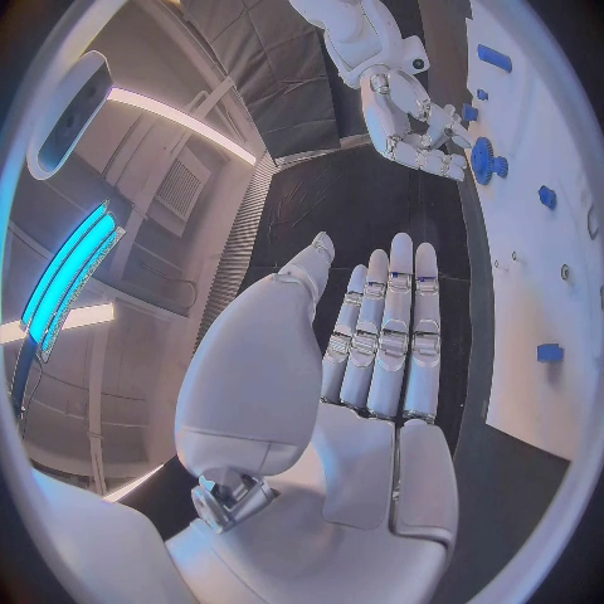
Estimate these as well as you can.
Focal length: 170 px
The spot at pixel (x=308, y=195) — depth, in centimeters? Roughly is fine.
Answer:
103
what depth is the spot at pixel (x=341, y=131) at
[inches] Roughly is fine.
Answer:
39
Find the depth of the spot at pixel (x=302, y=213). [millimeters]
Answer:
1021
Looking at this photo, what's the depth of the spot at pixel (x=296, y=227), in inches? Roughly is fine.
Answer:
40
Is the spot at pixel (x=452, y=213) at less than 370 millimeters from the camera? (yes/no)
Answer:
No
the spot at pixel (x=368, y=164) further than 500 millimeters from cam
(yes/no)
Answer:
Yes
